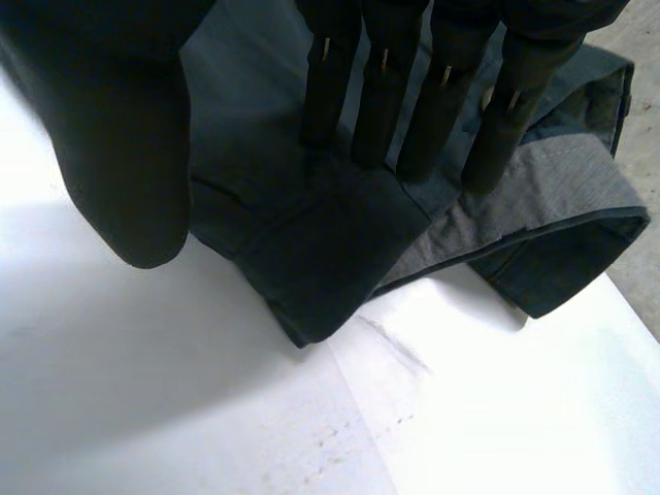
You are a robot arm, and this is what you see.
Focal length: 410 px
(1) What's the camera depth reading for point 360,398?
Options: 148 mm | 298 mm
Solution: 148 mm
(2) Distance of point 617,23 from camera < 800 mm?
Options: Yes | No
Solution: Yes
(3) Say the depth of point 153,424.
Options: 102 mm | 209 mm | 24 mm | 49 mm
Solution: 102 mm
(4) Do you think point 410,480 or point 282,456 is closer to the camera?
Options: point 282,456 | point 410,480
Solution: point 282,456
(5) Which one is closer to the lens, point 419,431 or point 234,477, in this image?
Options: point 419,431 | point 234,477
Solution: point 234,477
(6) Not the pixel distance, the real one: how far is point 282,456 from point 153,424?
Options: 77 mm | 9 mm | 19 mm | 38 mm
Solution: 38 mm
